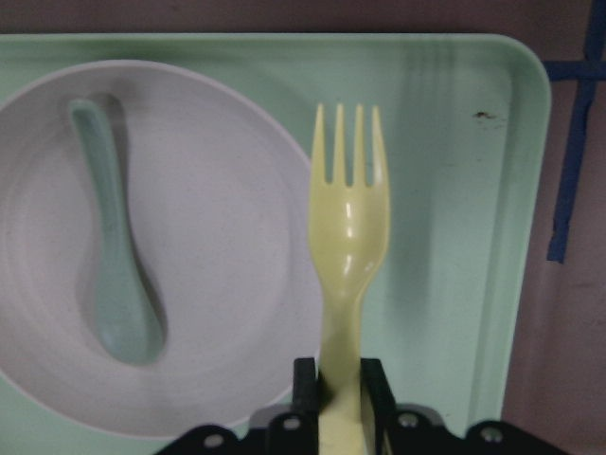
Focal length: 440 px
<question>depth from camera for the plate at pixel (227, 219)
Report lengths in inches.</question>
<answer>9.1</answer>
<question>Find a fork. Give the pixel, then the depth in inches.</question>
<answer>(348, 219), 5.8 inches</answer>
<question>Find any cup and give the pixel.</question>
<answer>not in frame</answer>
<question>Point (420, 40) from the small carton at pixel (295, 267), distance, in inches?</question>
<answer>no small carton in view</answer>
